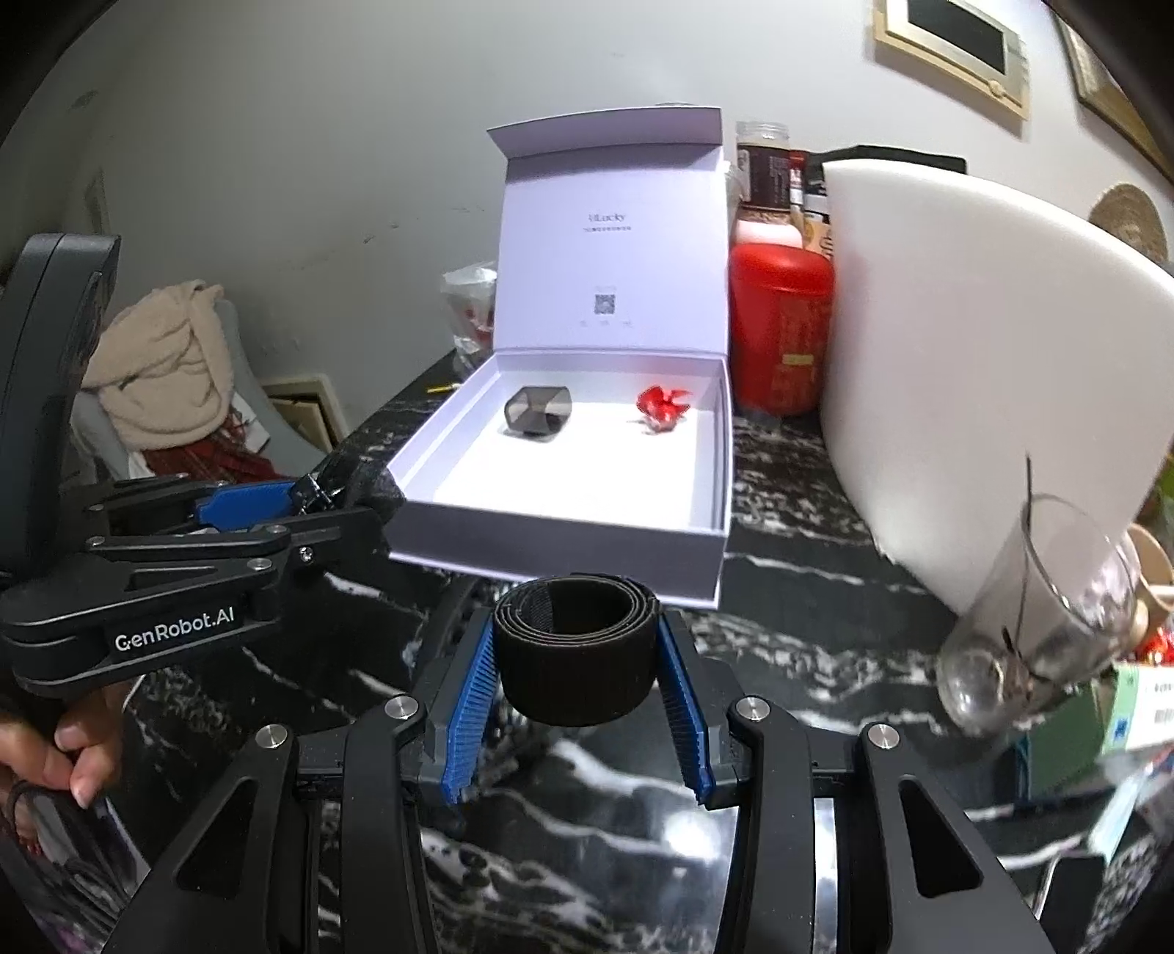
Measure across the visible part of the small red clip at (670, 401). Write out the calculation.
Physical span ≈ 4.4 cm
Edge pixels: (644, 419), (686, 391)
Span in the image = √((686 − 644)² + (419 − 391)²) = 50 px
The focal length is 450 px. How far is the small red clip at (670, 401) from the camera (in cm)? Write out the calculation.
Distance = focal length × physical span / span in the image = 450 × 4.4 / 50 = 39.6 cm
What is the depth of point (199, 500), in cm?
13.4
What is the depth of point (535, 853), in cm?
15.4
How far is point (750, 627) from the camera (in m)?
0.235
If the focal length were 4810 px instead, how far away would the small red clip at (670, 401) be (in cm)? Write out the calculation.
Distance = focal length × physical span / span in the image = 4810 × 4.4 / 50 = 423.3 cm
